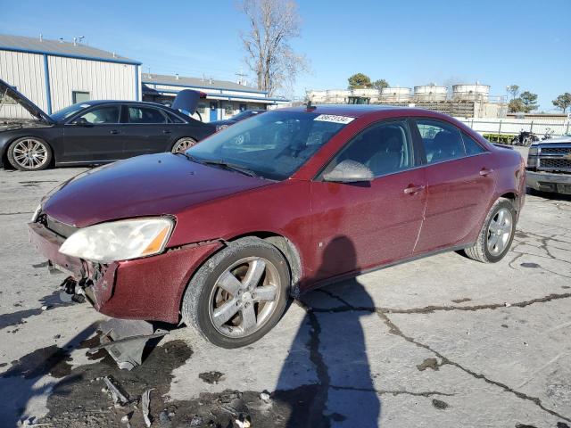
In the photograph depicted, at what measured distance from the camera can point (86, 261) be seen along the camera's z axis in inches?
104

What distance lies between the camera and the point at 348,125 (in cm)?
356

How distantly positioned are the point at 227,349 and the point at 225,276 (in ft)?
1.63

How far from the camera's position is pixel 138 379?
2615 millimetres

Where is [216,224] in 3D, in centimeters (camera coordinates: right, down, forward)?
(-41, 6, 274)

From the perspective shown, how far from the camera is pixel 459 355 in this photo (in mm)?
3041

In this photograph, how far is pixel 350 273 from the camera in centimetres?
351

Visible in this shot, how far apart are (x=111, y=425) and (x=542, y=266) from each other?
14.6ft

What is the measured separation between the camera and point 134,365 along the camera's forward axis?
8.90 feet

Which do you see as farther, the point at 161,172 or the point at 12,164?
the point at 12,164

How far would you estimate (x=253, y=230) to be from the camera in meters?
2.88

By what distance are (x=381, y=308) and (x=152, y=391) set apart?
1.90m

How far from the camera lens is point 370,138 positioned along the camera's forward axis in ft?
12.0

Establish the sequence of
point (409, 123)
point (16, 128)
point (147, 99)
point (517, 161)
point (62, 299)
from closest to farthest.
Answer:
point (62, 299)
point (409, 123)
point (517, 161)
point (16, 128)
point (147, 99)

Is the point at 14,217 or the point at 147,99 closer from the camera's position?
the point at 14,217

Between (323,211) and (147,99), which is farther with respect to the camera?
(147,99)

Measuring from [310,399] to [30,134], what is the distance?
855 cm

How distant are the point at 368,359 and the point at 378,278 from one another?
1.43 metres

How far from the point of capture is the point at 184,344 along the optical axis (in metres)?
3.01

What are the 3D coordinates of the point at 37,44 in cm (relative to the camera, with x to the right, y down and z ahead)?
(-1353, -925, 2520)

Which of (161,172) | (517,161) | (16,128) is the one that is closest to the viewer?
(161,172)

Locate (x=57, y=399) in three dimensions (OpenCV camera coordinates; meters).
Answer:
(-1.19, 0.97, 2.41)

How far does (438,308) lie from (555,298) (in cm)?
116
